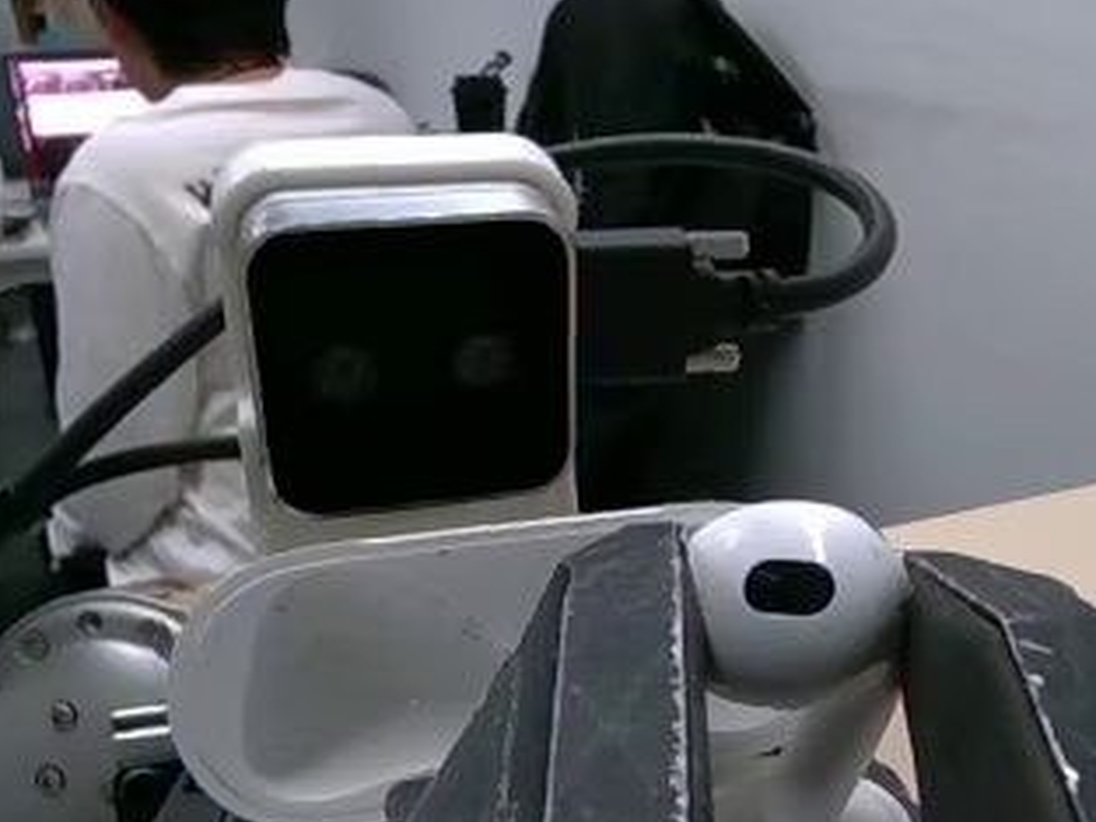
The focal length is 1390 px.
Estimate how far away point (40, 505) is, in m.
0.239
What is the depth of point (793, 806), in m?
0.110
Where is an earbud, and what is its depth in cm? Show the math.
Location: (803, 589)
Opposite edges: (796, 505), (796, 704)
Apparent size = 704 − 505 = 199 px
Actual size ≈ 1.4 cm
Distance = focal length × actual size ÷ apparent size = 1390 × 1.4 ÷ 199 = 9.8 cm
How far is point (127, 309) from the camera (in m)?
1.059
